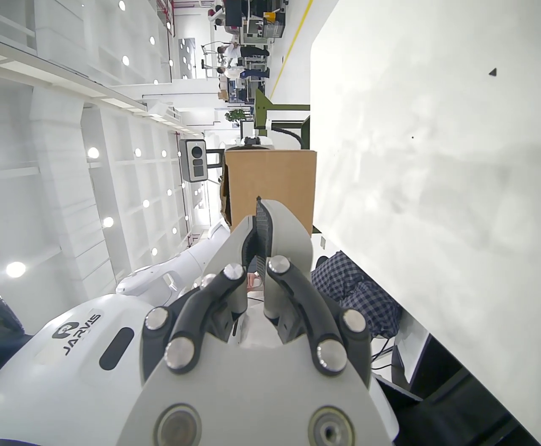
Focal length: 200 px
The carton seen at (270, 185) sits 18.1 cm from the camera.
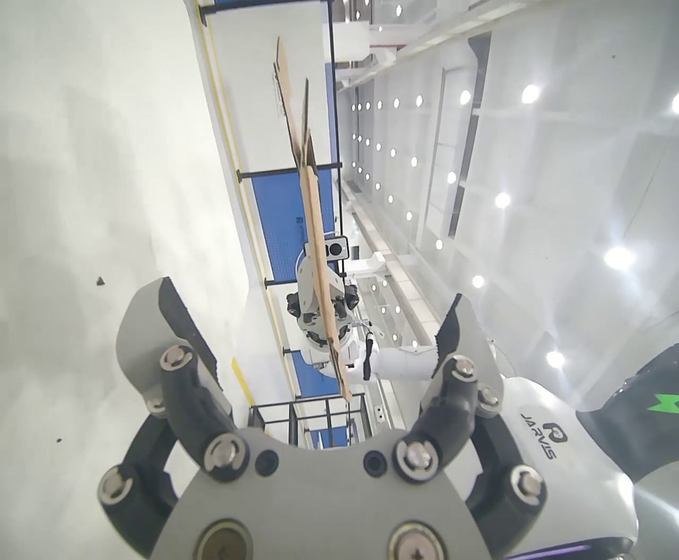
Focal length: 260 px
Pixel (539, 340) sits 402.4 cm from the camera.
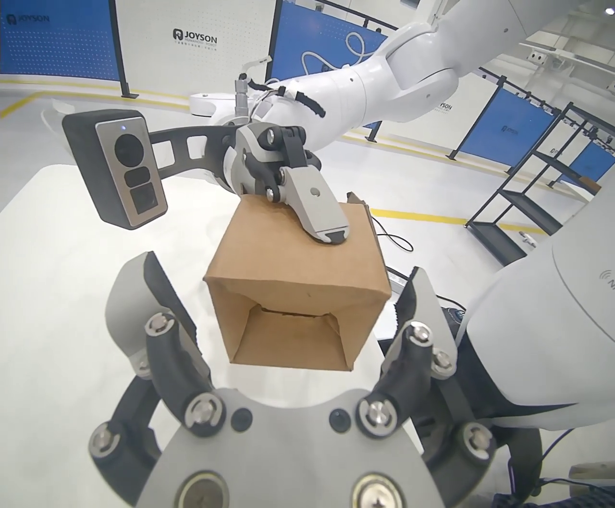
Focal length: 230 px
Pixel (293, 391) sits 28.2 cm from the camera.
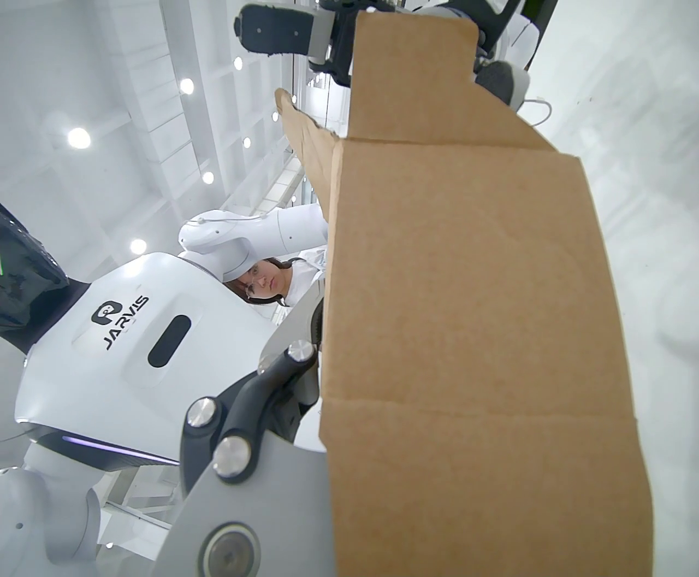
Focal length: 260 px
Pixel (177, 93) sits 384.8 cm from the camera.
